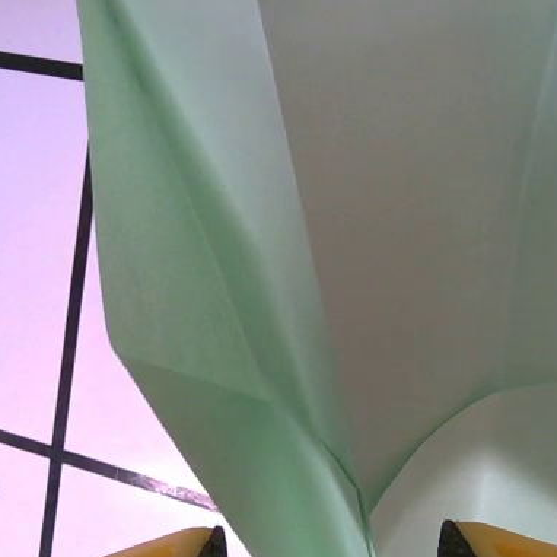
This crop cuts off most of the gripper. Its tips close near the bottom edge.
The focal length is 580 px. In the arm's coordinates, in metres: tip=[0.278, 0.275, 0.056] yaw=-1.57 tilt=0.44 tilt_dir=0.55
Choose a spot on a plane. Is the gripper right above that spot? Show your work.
Plane: at (438, 206)
Spot straight below the gripper: (376, 470)
Offset right in the picture ≈ 0.015 m
Offset up in the picture ≈ 0.060 m
Picture right, in the arm's axes = (cos(yaw), sin(yaw)) = (cos(-1.57), sin(-1.57)) = (0.001, -1.000)
Picture up, in the arm's axes = (-sin(yaw), cos(yaw)) = (1.000, 0.001)
Move = offset right * picture right + offset up * picture up = 0.015 * (0.001, -1.000) + 0.060 * (1.000, 0.001) = (0.060, -0.015) m
Goal = tip + move = (0.278, 0.275) + (0.060, -0.015) = (0.338, 0.260) m
Distance to move = sqrt(0.060^2 + (-0.015)^2) = 0.062 m
Lined up (within 0.02 m)? 0.062 >= 0.02, so no
